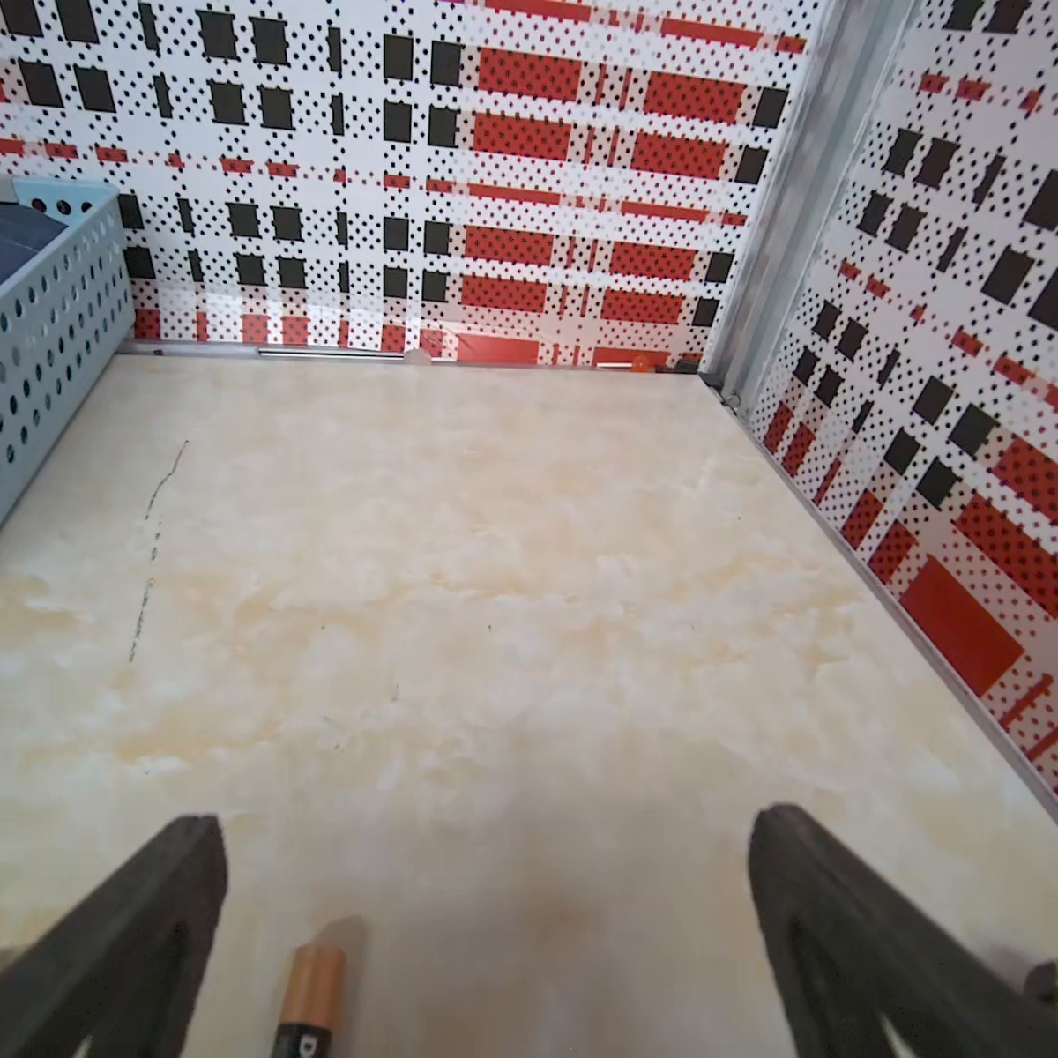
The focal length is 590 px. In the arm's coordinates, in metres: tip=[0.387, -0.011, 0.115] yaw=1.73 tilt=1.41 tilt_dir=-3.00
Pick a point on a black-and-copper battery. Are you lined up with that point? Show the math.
Black-and-copper battery: at (309, 994)
Going straight down, the gripper lands: below the picture
Gap right in the picture: about -0.037 m
Gap up in the picture: about 0.010 m
Picture right, in the arm's axes = (cos(yaw), sin(yaw)) = (cos(1.73), sin(1.73)) = (-0.159, 0.987)
Picture up, in the arm's axes = (-sin(yaw), cos(yaw)) = (-0.987, -0.159)
Move = gap right * picture right + gap up * picture up = -0.037 * (-0.159, 0.987) + 0.010 * (-0.987, -0.159) = (-0.004, -0.038) m
Target = tip + move = (0.387, -0.011) + (-0.004, -0.038) = (0.383, -0.049) m
Length of the move = sqrt((-0.004)^2 + (-0.038)^2) = 0.038 m
Lined up (within 0.02 m)? 0.038 >= 0.02, so no
